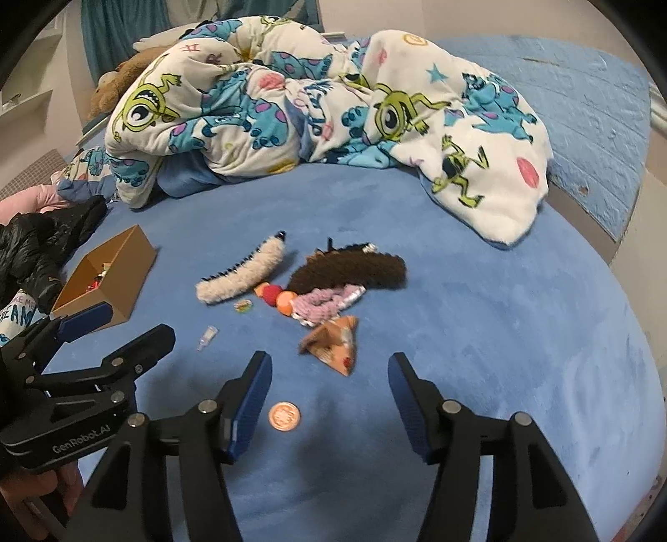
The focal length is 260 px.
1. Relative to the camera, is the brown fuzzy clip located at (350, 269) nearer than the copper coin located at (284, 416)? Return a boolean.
false
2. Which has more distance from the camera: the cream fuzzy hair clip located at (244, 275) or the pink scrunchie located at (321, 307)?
the cream fuzzy hair clip
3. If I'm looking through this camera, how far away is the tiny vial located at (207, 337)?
roughly 0.26 m
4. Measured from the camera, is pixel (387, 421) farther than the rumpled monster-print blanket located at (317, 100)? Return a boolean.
false
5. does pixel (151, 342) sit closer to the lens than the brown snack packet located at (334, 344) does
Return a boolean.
true
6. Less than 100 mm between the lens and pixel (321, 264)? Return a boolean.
false
